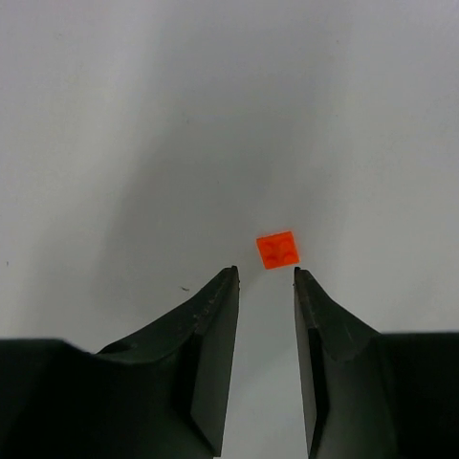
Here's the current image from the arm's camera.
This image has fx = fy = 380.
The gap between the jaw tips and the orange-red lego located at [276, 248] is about 2 cm.
